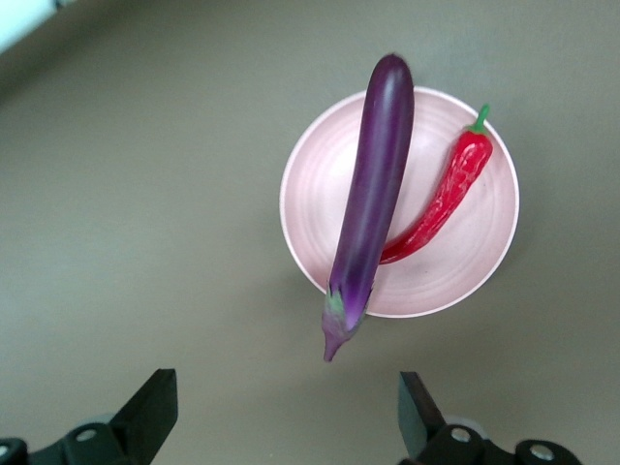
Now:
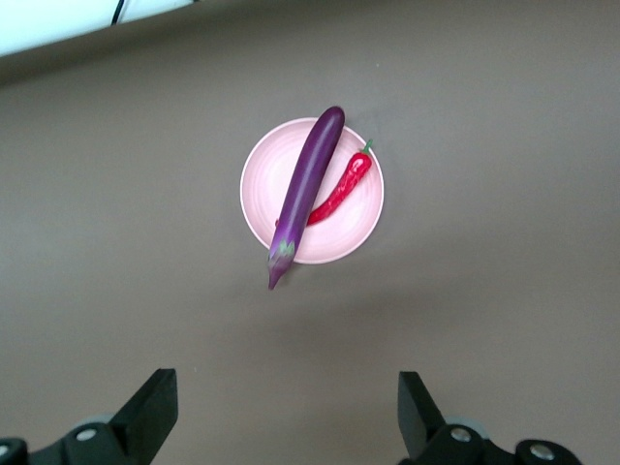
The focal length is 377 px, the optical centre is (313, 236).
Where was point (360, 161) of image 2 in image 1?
[473, 147]
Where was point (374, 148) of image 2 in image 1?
[491, 119]
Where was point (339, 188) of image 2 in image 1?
[440, 199]
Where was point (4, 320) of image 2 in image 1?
[37, 412]
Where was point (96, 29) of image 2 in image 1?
[32, 19]
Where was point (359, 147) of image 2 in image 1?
[466, 123]
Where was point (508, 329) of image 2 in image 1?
out of view
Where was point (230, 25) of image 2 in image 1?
out of view
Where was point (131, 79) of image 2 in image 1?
[96, 85]
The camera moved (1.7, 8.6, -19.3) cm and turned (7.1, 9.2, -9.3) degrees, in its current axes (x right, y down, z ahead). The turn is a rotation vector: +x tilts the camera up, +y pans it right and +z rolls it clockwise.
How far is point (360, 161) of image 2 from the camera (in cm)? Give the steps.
Same point in image 1: (473, 147)
Lens distortion: small
With the camera's turn undone = (473, 147) rotated by (-7.1, -9.2, 9.3) degrees = (411, 219)
Parallax in y = 219 - 161 = 58 px
Pixels from centre = 219 - 236 = -17 px
Depth = (focal length * move down - pixels from centre * move ahead) / parallax = (377 * 8.6 - (-17) * (-19.3)) / 58 = (3242.2 - 328.1) / 58 = 2914.1 / 58 = 50.2 cm
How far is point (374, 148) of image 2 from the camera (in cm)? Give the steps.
Same point in image 1: (491, 119)
Lens distortion: small
With the camera's turn undone = (491, 119) rotated by (-7.1, -9.2, 9.3) degrees = (430, 197)
Parallax in x = 430 - 374 = 56 px
Pixels from centre = 430 - 313 = 117 px
Depth = (focal length * move right - pixels from centre * move ahead) / parallax = (377 * 1.7 - 117 * (-19.3)) / 56 = (640.9 - (-2258.1)) / 56 = 2899 / 56 = 51.8 cm
